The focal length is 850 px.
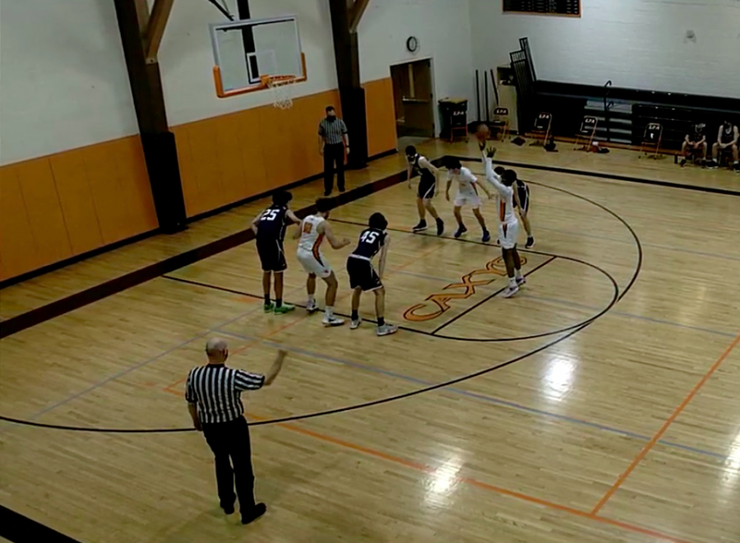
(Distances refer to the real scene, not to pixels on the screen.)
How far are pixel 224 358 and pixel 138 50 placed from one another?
8.94 metres

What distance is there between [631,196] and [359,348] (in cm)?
740

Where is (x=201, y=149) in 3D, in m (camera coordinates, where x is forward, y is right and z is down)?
(15.44, -3.06, -2.23)

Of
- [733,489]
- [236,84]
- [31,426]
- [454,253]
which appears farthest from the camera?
[236,84]

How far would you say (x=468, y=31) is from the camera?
2114cm

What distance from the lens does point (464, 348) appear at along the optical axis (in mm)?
9633

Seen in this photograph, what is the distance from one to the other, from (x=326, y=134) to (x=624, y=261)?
21.7ft

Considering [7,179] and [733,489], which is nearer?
[733,489]

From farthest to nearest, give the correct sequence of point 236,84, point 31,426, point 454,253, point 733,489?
point 236,84, point 454,253, point 31,426, point 733,489

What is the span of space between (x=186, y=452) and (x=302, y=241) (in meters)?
3.21

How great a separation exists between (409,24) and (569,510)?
1494 centimetres

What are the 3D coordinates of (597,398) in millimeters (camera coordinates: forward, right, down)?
(8391, 2247, 1251)

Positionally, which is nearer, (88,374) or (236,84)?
(88,374)

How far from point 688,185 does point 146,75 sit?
979 centimetres

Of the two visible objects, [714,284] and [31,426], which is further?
[714,284]

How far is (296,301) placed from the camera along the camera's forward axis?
449 inches

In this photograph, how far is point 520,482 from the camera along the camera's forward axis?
709cm

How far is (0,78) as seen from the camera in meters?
12.4

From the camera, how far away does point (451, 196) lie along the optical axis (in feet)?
51.5

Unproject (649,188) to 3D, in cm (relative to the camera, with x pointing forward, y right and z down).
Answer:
(1556, 513, -152)

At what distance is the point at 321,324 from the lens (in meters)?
10.6

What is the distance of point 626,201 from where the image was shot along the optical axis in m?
14.8

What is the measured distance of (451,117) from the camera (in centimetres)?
2044
